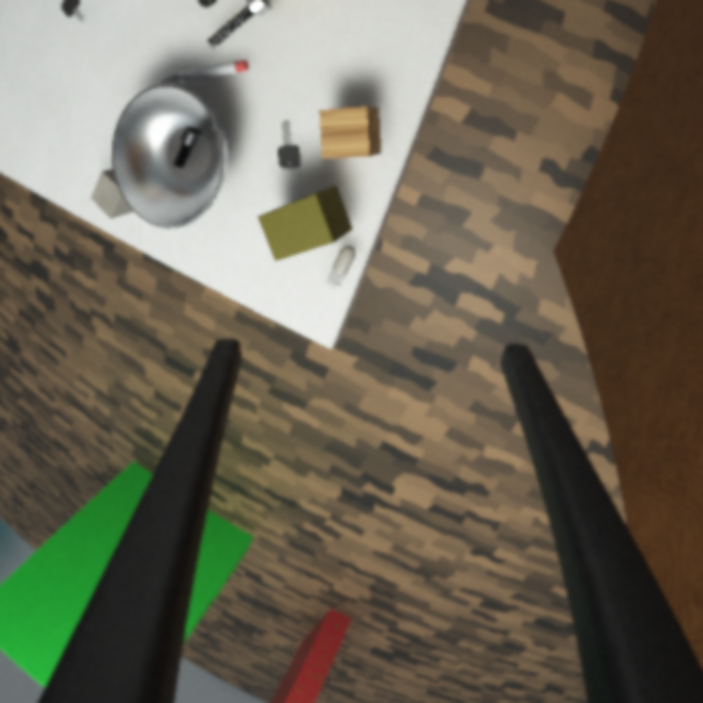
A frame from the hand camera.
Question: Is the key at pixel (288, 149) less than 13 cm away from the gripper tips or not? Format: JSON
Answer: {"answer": false}

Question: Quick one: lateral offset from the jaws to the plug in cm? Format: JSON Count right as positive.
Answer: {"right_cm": -0.8}

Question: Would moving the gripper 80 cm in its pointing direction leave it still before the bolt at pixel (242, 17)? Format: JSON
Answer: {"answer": false}

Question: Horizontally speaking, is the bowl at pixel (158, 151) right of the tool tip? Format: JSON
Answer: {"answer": false}

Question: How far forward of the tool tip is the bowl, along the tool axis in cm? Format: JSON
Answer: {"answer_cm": 34.3}

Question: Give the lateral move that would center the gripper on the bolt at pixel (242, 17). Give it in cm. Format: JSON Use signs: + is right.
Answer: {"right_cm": -9.3}

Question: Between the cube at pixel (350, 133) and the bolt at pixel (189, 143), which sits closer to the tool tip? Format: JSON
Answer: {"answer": "cube"}

